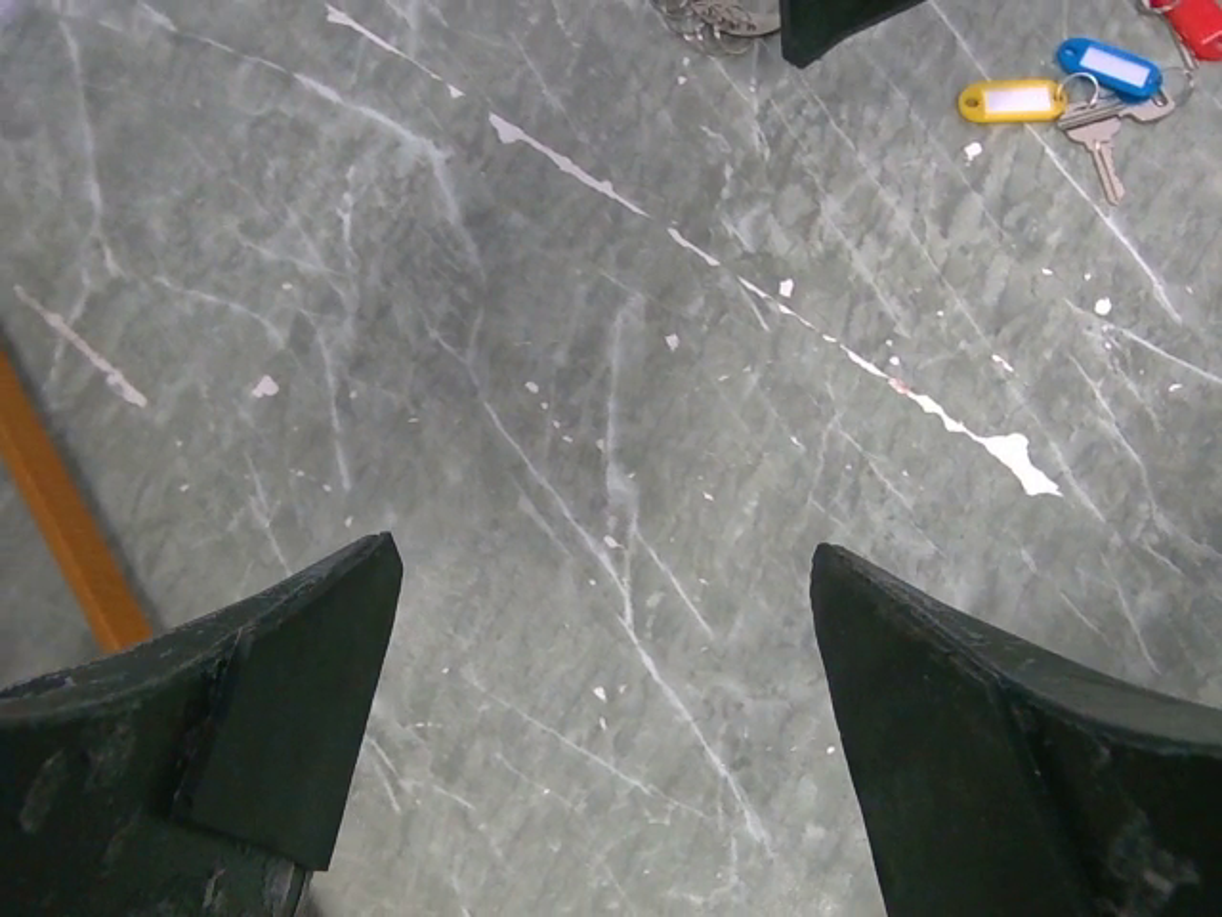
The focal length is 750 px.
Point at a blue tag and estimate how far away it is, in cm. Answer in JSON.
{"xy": [1121, 71], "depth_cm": 34.8}
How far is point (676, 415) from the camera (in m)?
0.351
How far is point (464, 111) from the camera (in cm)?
38.6
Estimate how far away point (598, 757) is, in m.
0.331
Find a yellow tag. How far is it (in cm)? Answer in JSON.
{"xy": [1007, 100], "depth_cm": 35.3}
